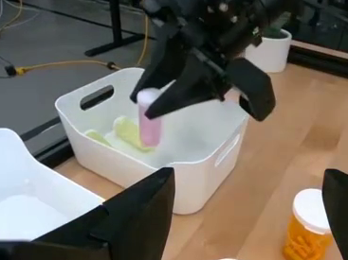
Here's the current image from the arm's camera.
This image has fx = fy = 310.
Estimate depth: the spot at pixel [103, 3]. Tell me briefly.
Approximately 418.9 centimeters.
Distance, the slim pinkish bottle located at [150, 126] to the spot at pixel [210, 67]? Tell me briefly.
Around 9.3 centimeters, point to point.
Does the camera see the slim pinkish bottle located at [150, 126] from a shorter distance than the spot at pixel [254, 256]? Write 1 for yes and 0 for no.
0
